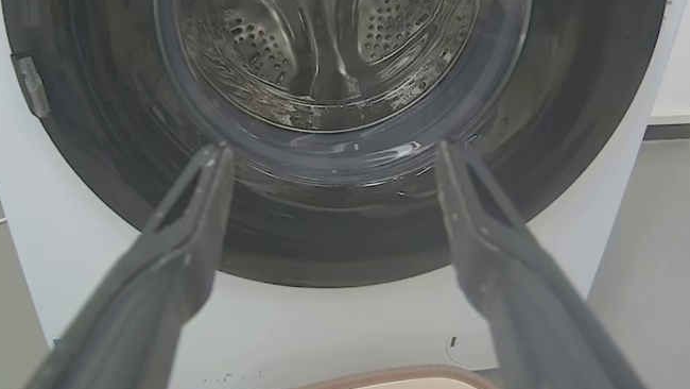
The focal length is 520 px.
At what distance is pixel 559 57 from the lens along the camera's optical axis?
1.379 ft

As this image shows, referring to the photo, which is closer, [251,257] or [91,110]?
[91,110]

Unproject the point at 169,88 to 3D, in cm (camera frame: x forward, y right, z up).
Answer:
(43.2, -14.8, 8.9)

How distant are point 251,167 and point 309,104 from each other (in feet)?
0.276

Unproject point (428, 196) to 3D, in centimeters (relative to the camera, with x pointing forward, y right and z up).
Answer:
(47.9, 7.5, -0.1)

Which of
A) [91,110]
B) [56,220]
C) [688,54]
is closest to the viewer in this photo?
[91,110]

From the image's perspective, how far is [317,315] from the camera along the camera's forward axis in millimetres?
588

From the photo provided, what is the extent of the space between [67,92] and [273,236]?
207 millimetres

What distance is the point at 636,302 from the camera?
0.840m

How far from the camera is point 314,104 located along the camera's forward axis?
503mm

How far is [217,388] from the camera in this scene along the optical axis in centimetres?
63.7

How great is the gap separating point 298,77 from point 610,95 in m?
0.274

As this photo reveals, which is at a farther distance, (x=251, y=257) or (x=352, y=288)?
(x=352, y=288)

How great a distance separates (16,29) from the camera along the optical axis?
35.2 centimetres

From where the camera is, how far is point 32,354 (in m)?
0.714

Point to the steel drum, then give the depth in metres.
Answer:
[327, 15], 0.458 metres

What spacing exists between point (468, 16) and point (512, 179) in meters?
0.153

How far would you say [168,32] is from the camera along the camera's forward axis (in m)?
0.416
